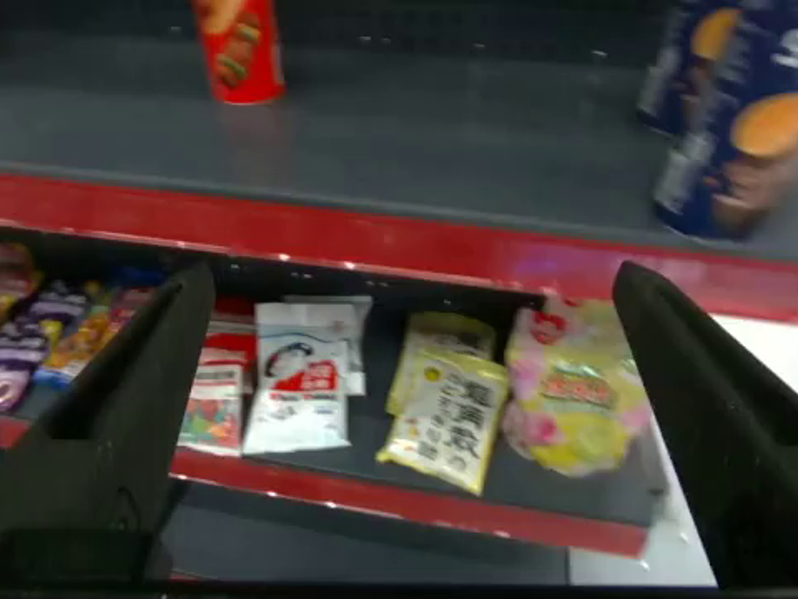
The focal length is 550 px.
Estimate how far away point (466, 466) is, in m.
0.693
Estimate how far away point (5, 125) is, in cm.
47.8
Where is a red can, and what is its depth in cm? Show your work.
Position in the image: (238, 47)
Endpoints: (206, 54), (278, 47)
Size in pixels = sqrt((278 - 206)**2 + (54 - 47)**2) = 72 px
Real size ~ 6.2 cm
Depth = focal length * real size / size in pixels = 550 * 6.2 / 72 = 47.4 cm
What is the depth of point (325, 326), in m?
0.801
